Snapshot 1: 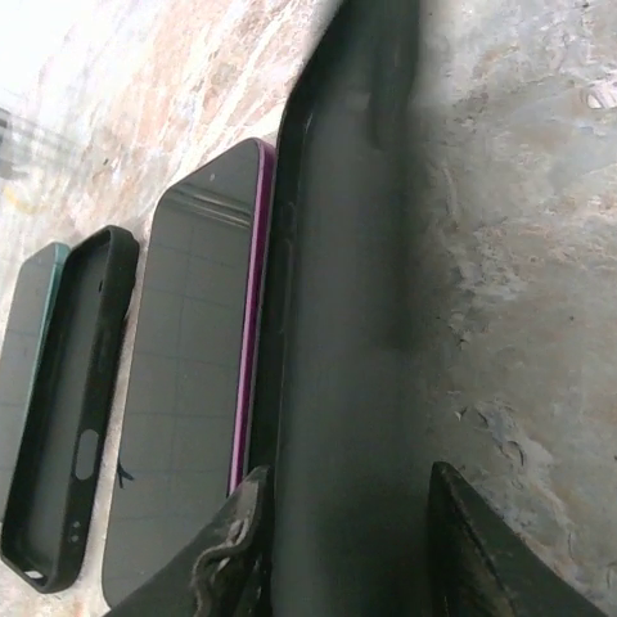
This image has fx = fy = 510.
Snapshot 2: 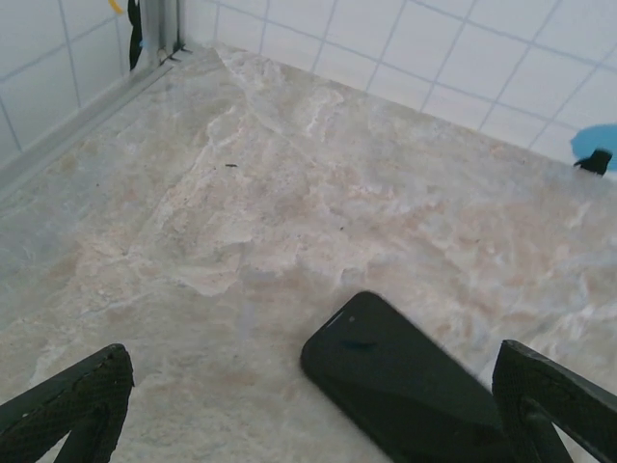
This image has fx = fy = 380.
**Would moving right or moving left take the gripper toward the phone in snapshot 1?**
Left.

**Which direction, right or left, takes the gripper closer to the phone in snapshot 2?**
Right.

